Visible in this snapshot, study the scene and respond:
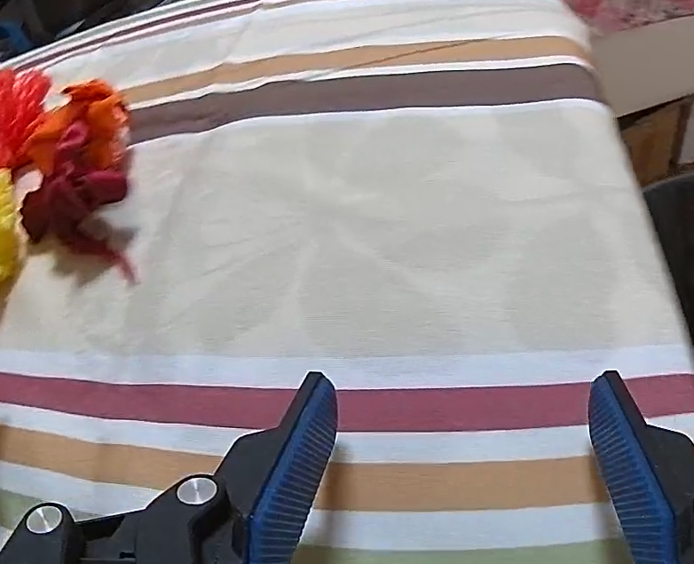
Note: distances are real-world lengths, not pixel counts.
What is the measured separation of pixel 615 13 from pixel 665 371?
0.685m

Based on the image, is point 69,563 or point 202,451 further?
point 202,451

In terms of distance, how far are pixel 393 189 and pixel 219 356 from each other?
0.080 metres

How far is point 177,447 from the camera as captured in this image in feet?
0.453

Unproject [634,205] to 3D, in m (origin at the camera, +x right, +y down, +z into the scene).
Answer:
(0.093, -0.025, 0.160)

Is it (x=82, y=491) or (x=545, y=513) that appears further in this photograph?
(x=82, y=491)

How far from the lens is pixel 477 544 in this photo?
10.9 centimetres

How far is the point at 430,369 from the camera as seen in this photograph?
13.9 centimetres

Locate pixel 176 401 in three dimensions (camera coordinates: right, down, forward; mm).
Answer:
(-49, 33, 147)

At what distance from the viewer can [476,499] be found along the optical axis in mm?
115

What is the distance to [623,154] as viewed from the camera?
176 millimetres

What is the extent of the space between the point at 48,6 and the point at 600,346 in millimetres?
2978

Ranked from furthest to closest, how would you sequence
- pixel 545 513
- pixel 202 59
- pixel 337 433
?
pixel 202 59 > pixel 337 433 > pixel 545 513

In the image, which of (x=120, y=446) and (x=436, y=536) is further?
(x=120, y=446)

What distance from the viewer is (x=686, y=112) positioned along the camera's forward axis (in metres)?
0.859

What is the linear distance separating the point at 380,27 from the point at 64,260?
193 millimetres

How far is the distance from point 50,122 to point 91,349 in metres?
0.115

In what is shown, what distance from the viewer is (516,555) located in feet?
0.345

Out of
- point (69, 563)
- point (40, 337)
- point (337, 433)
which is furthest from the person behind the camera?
point (40, 337)

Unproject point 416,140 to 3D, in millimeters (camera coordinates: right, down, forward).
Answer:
(25, -52, 197)

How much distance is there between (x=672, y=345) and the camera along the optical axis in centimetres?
12.8

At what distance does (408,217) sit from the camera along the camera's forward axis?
17.4 centimetres

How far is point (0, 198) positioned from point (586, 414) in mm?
222
